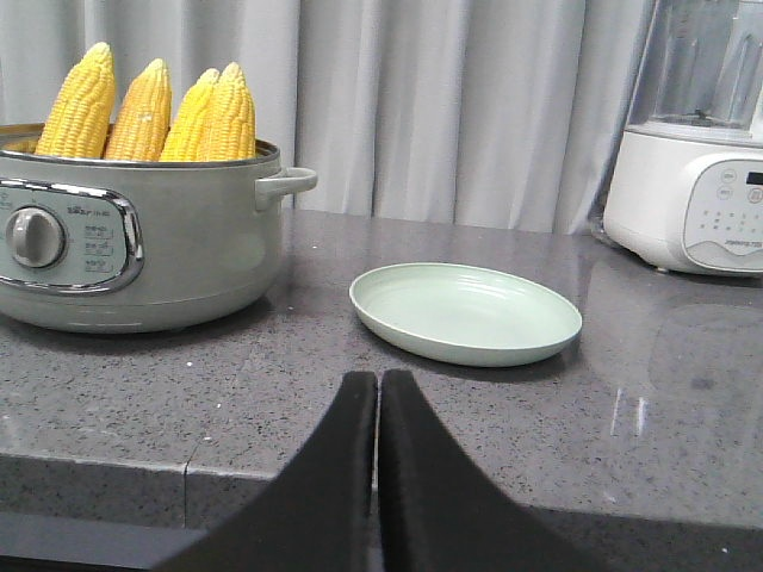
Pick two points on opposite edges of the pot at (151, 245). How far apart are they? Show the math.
True size ~ 12.0 cm
Endpoints: (146, 330), (157, 164)
Size in the image = sqrt((157 - 146)**2 + (330 - 164)**2) = 166 px
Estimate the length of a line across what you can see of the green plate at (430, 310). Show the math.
True size ~ 18.8 cm
Endpoints: (350, 300), (578, 330)
Size in the image = sqrt((578 - 350)**2 + (330 - 300)**2) = 230 px
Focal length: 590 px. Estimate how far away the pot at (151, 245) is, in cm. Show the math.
Distance = focal length * true size / size in the image = 590 * 12.0 / 166 = 42.7 cm
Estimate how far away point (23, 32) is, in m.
0.856
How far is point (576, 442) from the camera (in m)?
0.370
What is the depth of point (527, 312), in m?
0.538
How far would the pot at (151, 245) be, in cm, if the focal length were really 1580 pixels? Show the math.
Distance = focal length * true size / size in the image = 1580 * 12.0 / 166 = 114.2 cm
